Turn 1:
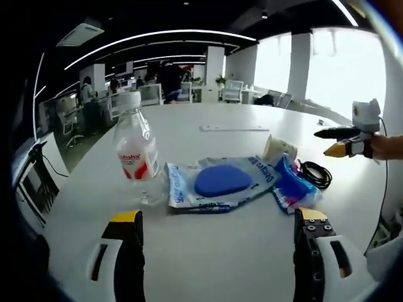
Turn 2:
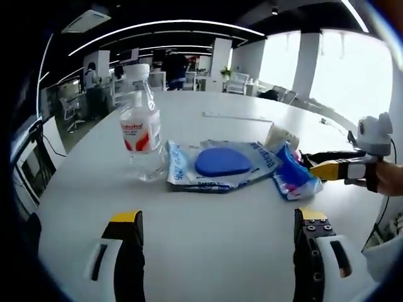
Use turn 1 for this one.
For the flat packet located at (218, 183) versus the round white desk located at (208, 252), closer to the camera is the round white desk.
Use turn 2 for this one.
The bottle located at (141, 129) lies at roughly 14 centimetres from the camera.
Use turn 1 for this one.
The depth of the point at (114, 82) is 171 centimetres.
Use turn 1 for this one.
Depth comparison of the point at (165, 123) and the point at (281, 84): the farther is the point at (281, 84).
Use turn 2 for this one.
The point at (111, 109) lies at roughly 233 centimetres from the camera.
